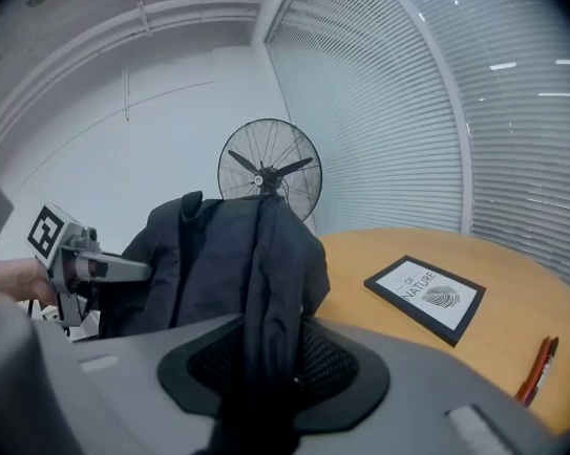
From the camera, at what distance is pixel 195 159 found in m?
1.184

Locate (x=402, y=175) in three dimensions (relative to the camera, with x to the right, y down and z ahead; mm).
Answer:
(504, -229, 588)

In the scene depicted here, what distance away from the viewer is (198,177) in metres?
1.223

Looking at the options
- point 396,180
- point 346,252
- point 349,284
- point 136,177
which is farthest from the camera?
point 136,177

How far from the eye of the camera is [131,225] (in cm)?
105.7

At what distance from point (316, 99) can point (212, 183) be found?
101.7cm

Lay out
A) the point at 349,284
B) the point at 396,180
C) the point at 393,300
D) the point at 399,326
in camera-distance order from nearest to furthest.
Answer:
the point at 399,326 → the point at 393,300 → the point at 349,284 → the point at 396,180

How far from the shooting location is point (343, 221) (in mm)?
1049

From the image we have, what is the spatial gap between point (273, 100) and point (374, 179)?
113.0cm

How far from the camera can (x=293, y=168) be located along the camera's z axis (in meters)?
0.930

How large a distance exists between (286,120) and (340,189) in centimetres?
79.5

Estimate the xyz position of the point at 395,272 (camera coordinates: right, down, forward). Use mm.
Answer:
(242, 94, 302)

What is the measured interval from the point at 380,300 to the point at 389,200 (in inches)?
23.72

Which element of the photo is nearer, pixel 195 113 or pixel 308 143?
pixel 308 143

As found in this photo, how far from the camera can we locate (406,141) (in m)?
0.515

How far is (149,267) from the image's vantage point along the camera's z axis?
0.146 m

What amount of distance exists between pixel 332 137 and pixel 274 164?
15.33 inches

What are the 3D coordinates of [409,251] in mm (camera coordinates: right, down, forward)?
(346, 59, 374)

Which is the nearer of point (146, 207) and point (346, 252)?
point (346, 252)

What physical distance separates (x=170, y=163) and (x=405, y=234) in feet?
5.309

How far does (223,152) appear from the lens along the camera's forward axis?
3.385ft

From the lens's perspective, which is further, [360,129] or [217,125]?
[217,125]

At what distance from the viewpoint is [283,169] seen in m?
0.952
